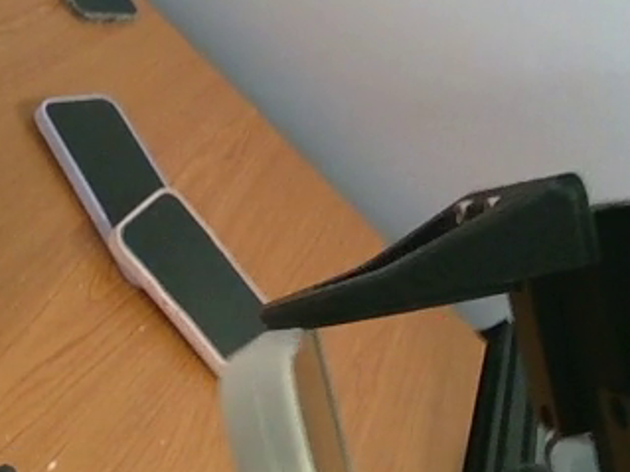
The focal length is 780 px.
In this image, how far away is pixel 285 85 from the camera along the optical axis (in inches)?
30.49

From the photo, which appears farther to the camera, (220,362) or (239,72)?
(239,72)

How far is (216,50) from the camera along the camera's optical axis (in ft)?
2.545

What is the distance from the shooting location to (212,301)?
20.51 inches

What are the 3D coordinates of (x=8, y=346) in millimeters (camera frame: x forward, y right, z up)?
(416, -170, -62)

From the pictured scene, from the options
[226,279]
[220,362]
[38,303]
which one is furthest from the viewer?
[226,279]

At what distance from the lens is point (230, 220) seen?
24.26 inches

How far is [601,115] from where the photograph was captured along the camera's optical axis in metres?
0.710

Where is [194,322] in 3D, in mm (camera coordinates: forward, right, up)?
(500, -79, -56)

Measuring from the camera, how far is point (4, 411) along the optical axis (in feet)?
1.293

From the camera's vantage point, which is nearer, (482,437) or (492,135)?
(482,437)

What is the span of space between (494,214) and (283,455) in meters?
0.082

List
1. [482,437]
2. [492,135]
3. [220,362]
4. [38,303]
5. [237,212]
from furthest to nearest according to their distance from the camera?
[492,135] > [482,437] > [237,212] > [220,362] > [38,303]

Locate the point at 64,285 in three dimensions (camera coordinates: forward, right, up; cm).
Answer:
(46.6, -15.5, -3.0)

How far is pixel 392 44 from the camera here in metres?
0.727

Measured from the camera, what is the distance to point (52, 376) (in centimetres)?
42.7

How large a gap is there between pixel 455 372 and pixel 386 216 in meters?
0.181

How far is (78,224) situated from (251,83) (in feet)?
1.084

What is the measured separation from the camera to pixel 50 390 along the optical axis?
16.57 inches

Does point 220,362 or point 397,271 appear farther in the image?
point 220,362

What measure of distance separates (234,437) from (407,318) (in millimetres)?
611

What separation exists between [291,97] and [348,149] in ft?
0.255
